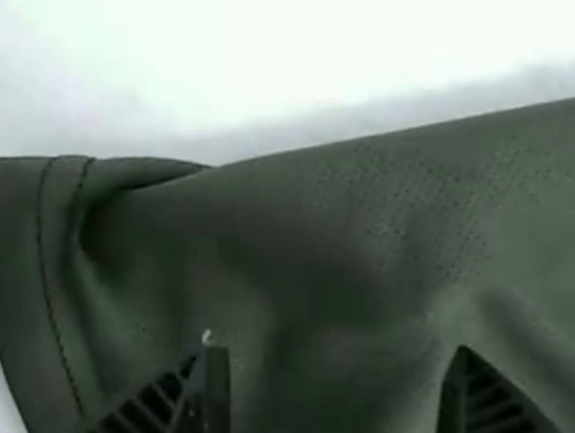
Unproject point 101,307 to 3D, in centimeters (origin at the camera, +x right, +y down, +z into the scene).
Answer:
(-3.5, 1.7, 14.2)

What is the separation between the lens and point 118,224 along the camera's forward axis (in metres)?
0.139

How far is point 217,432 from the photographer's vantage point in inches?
4.75

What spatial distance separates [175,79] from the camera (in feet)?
0.433

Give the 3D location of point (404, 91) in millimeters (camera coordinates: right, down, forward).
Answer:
(20, -22, 135)

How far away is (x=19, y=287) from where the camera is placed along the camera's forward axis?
0.138 meters

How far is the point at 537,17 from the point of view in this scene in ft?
0.427

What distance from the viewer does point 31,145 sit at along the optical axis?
13.6 centimetres

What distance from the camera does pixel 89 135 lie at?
0.135 m

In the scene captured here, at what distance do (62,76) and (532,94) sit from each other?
0.266 feet

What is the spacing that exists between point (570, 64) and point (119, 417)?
0.093 meters

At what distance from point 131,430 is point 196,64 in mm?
63

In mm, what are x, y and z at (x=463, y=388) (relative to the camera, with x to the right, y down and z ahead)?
(25, 25, 111)

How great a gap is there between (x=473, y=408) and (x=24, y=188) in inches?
3.33

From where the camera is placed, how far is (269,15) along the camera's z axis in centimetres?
12.8

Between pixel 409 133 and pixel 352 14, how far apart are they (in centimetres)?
2.2

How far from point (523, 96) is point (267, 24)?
46 millimetres

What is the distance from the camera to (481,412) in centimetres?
10.6
